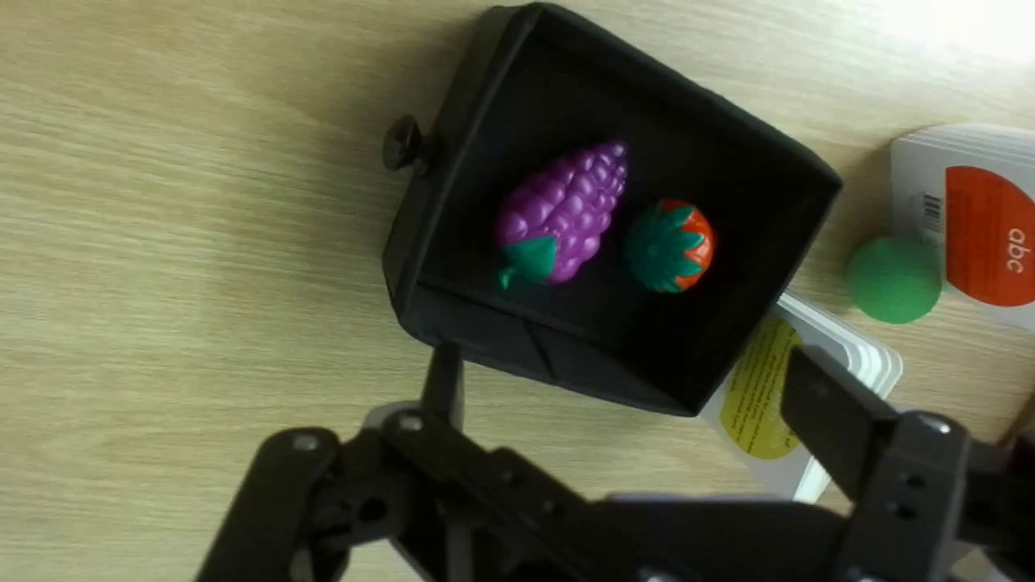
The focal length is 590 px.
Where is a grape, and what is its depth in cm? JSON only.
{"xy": [566, 210], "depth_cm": 26.6}
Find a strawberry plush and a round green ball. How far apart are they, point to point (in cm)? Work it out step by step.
Strawberry plush: at (678, 243), depth ≈ 28.6 cm
Round green ball: at (894, 278), depth ≈ 34.5 cm
Gap in the image plane ≈ 14.2 cm
Depth gap = 34.5 − 28.6 = 5.9 cm
Straight-line distance = √(gap in the image plane² + depth gap²) = √(14.2² + 5.9²) = 15.4 cm
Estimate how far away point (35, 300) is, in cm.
27.0
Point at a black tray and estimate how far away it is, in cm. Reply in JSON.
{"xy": [486, 331], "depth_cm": 28.5}
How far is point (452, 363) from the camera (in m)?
0.142
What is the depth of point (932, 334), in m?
0.427
